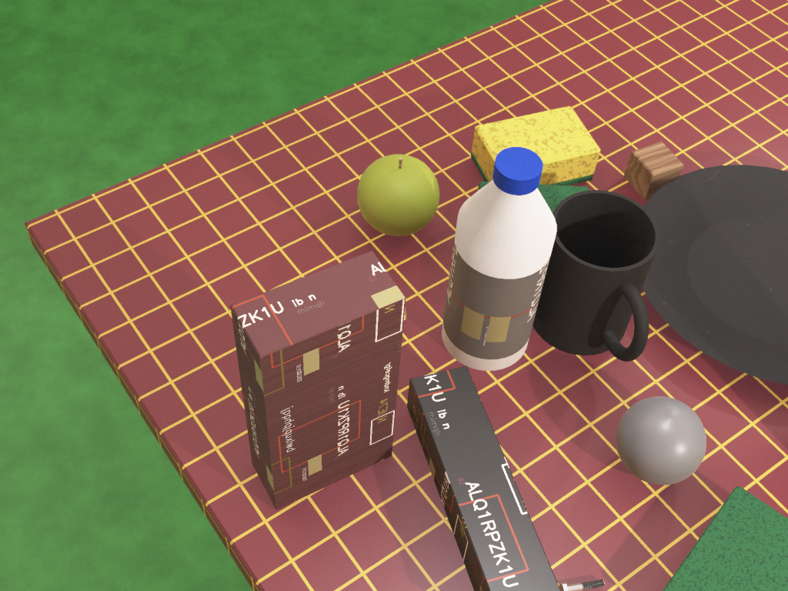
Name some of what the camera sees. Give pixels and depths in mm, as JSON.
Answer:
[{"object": "bottle", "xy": [499, 265], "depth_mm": 647}, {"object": "cube", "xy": [652, 168], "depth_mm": 838}]

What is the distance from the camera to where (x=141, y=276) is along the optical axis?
78.2cm

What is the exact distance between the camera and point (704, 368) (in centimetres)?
75.2

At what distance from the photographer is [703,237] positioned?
0.830 metres

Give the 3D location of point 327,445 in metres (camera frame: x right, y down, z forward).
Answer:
(-0.042, 0.095, 0.633)

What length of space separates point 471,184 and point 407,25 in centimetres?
130.4

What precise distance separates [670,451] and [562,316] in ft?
0.429

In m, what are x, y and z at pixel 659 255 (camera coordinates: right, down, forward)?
(0.215, -0.033, 0.804)

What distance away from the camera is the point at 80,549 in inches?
52.68

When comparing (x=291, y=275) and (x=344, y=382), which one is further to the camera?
(x=291, y=275)

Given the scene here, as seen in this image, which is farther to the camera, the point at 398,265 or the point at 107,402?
the point at 107,402

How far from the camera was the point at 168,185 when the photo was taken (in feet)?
2.773

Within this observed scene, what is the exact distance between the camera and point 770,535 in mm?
640

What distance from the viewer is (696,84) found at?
960mm

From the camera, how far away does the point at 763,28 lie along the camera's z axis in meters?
1.020

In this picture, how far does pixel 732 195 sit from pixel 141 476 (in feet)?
3.021

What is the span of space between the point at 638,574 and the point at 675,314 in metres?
0.211
